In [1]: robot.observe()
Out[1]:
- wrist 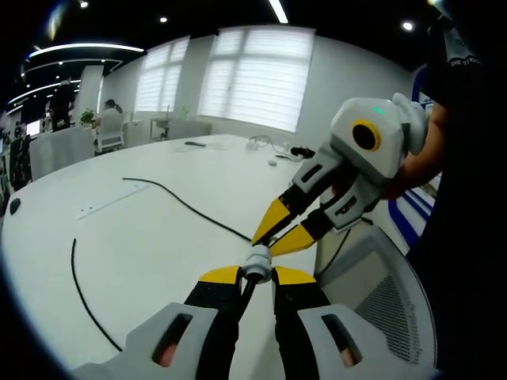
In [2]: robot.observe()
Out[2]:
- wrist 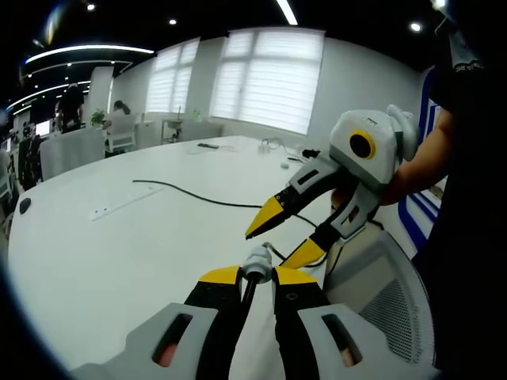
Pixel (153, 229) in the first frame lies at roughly 0.3 m from the camera.
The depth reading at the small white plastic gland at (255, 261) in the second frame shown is 0.1 m.
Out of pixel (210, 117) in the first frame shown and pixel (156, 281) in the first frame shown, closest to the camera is pixel (156, 281) in the first frame shown.
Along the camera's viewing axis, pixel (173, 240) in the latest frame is 0.3 m out.
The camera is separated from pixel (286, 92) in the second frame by 2.1 m.
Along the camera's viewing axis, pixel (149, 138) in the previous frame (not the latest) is 3.0 m out.
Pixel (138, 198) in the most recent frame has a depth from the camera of 0.5 m.
